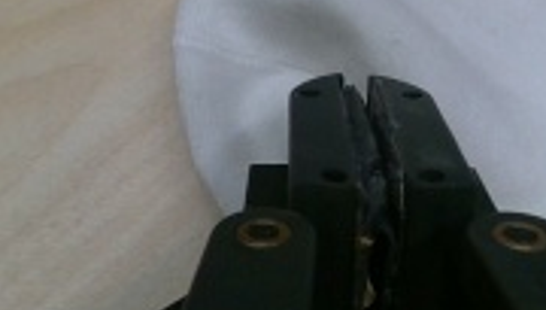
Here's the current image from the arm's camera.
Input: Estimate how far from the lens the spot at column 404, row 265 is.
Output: 7.8 centimetres
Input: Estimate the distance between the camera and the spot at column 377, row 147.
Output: 9.0 centimetres
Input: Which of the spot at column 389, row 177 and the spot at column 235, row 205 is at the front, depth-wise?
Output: the spot at column 389, row 177
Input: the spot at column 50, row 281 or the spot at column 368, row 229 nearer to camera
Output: the spot at column 368, row 229
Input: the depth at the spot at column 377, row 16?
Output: 11.4 centimetres
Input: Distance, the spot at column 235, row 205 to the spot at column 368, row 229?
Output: 3.6 centimetres
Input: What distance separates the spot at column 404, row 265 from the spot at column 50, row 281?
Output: 6.4 centimetres
